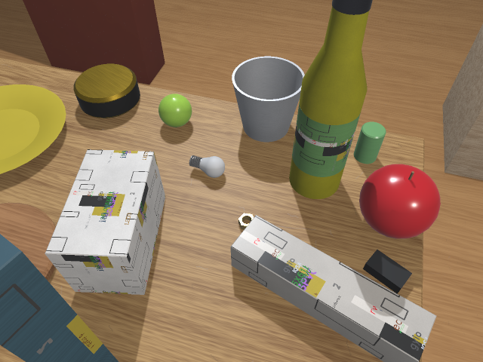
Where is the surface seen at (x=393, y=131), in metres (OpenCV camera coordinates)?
(0.617, -0.201, 1.612)

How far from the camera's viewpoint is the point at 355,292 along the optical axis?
0.344 metres

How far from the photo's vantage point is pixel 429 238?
1.294 meters

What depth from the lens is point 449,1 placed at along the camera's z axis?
2291mm

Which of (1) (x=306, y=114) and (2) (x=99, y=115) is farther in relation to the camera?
(2) (x=99, y=115)

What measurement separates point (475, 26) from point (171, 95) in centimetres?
221.2

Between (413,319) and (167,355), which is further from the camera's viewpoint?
(167,355)

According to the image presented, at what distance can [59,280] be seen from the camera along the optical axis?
396 mm

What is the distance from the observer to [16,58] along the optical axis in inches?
77.06

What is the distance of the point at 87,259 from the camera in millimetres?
332

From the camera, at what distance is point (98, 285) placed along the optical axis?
0.373 meters

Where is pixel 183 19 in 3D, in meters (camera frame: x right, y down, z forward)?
(-0.322, -0.890, 2.184)

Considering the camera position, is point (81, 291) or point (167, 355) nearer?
point (167, 355)

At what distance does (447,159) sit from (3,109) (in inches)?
56.28

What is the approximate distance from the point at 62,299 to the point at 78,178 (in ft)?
0.550

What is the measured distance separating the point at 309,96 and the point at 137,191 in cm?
18.0

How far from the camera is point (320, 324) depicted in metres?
0.366
